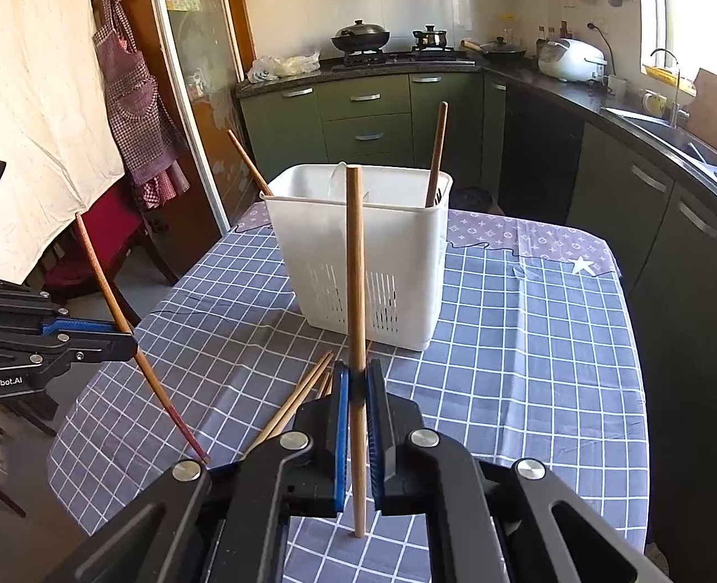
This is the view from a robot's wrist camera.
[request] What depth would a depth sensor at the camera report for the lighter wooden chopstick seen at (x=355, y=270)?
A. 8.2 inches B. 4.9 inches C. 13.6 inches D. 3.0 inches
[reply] B
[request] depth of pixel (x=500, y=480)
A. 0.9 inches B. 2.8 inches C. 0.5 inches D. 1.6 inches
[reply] B
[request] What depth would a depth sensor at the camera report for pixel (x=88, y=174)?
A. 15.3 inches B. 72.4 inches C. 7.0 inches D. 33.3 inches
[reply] D
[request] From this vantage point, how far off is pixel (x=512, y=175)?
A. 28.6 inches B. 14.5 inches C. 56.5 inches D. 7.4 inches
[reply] C
